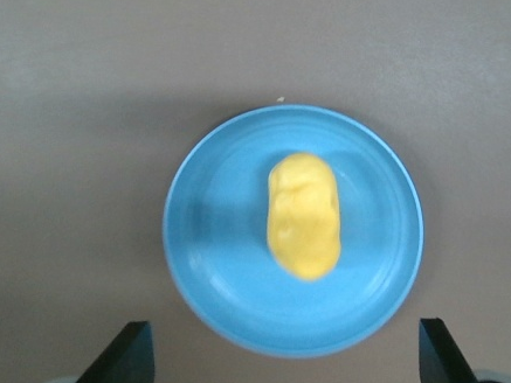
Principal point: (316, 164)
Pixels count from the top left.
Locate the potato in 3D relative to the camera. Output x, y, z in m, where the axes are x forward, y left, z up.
(0.316, 0.008, -0.036)

